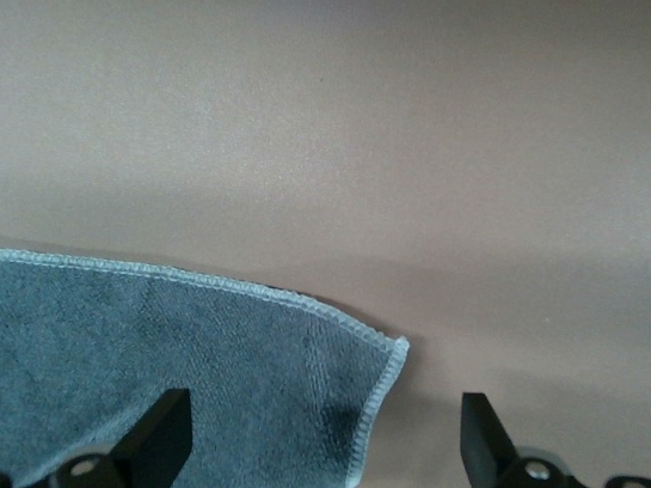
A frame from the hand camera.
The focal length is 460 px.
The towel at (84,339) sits 127 millimeters from the gripper's fingertips.
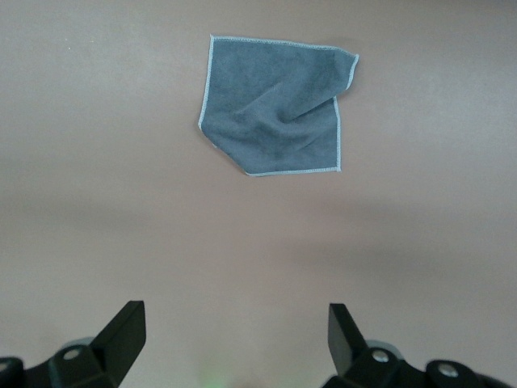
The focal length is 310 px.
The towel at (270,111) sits 408 millimeters from the gripper's fingertips.
